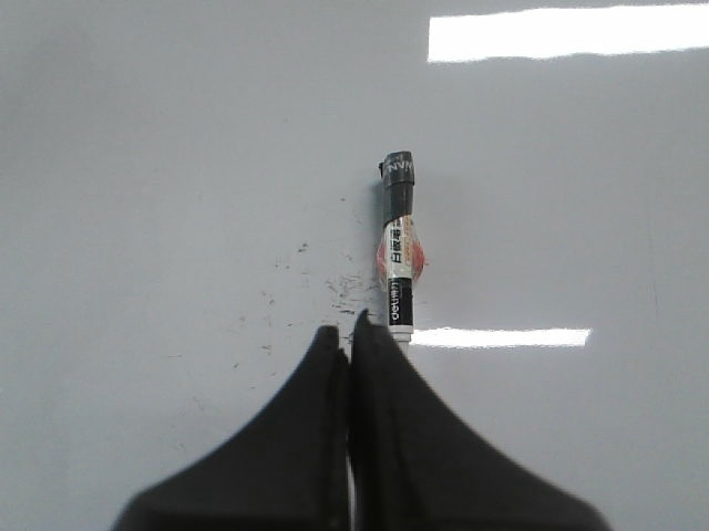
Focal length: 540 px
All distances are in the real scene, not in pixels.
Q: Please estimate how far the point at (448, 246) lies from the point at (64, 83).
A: The distance is about 293 mm.
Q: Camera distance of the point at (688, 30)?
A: Its depth is about 379 mm.
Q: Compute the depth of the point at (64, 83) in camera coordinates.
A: The camera is 389 mm from the point at (64, 83).
